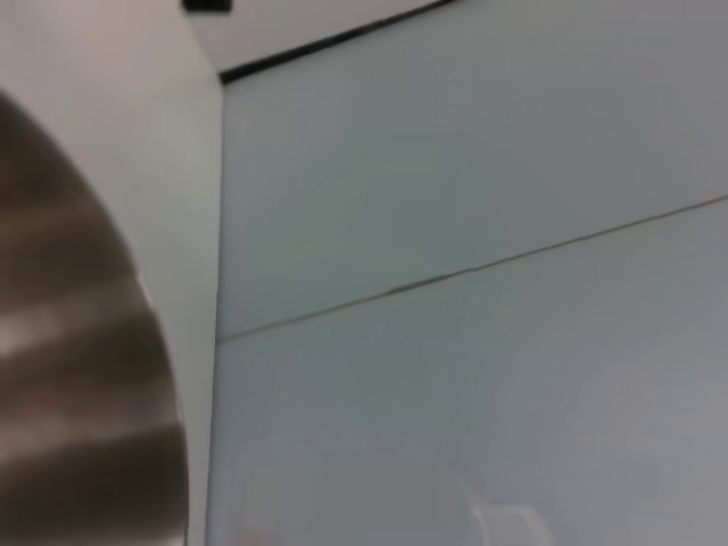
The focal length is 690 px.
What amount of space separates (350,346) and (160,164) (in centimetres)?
22.4

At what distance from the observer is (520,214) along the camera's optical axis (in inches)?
22.46

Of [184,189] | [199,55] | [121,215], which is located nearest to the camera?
[121,215]

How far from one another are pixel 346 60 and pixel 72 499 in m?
0.632

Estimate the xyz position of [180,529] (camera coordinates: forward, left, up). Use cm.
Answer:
(25.9, 7.1, -9.5)

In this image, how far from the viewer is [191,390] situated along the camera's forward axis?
1.706 feet

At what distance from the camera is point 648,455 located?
424mm

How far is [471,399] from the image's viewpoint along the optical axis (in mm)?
482

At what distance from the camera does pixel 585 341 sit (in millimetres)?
483

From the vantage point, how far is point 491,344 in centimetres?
50.5

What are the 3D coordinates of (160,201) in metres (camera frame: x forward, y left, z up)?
(0.562, 0.171, 0.059)

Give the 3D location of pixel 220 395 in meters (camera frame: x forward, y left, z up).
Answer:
(0.553, 0.121, -0.097)

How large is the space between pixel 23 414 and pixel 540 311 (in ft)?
1.163

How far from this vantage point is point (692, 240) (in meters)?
0.505

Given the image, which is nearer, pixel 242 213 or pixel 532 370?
pixel 532 370

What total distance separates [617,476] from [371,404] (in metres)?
0.173

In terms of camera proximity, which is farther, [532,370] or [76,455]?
[532,370]

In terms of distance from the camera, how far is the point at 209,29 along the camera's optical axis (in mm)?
794

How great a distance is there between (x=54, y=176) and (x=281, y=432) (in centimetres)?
30.6

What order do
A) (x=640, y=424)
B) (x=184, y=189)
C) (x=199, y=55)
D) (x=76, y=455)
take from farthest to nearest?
1. (x=199, y=55)
2. (x=184, y=189)
3. (x=640, y=424)
4. (x=76, y=455)

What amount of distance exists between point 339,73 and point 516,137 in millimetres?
251

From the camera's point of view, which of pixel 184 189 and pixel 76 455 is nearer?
pixel 76 455

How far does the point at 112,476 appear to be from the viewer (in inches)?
10.45
